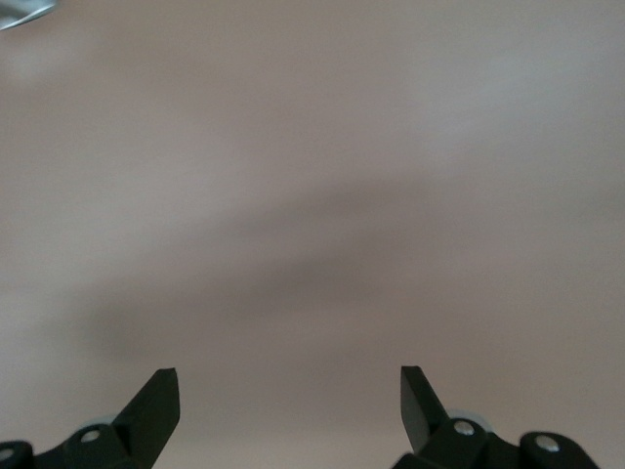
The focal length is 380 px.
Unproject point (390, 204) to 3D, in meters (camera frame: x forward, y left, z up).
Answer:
(0.419, -0.083, 0.035)

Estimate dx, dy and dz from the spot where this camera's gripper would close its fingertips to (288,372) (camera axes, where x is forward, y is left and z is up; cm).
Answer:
(31.5, 2.3, -11.4)

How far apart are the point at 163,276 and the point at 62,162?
0.196 meters

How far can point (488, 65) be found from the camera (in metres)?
0.374

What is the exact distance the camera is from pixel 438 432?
104 millimetres

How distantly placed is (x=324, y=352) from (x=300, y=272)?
10.5 cm

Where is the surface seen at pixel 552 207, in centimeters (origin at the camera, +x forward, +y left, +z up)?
(38.9, -24.6, 3.0)

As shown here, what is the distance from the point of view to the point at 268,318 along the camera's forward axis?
0.474m

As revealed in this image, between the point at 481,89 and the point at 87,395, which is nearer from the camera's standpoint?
the point at 481,89

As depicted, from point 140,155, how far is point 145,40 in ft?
0.440

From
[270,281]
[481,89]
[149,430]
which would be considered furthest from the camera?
[270,281]

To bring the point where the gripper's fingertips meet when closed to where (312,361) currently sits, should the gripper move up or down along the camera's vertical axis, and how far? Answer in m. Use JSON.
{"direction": "down", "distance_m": 0.096}

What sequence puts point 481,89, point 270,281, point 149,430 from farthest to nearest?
1. point 270,281
2. point 481,89
3. point 149,430

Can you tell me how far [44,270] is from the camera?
51.4 centimetres

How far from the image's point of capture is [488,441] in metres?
0.102

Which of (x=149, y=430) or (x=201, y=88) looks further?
(x=201, y=88)

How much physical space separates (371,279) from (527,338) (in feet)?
0.602

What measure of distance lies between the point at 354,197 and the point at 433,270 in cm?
12.0

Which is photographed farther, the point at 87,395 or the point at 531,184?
the point at 87,395

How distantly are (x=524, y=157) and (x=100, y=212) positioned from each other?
1.663 feet

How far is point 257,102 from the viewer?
42.1 centimetres

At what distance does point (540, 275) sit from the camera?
0.404m

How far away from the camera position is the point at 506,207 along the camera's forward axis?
397 mm

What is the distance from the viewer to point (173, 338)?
1.639ft

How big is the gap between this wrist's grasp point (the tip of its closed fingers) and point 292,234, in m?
0.292

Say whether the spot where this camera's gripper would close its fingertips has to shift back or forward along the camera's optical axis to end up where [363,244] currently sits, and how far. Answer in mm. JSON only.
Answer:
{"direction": "forward", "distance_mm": 271}

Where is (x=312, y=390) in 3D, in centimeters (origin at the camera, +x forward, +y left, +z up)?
(47.7, 0.3, -19.5)
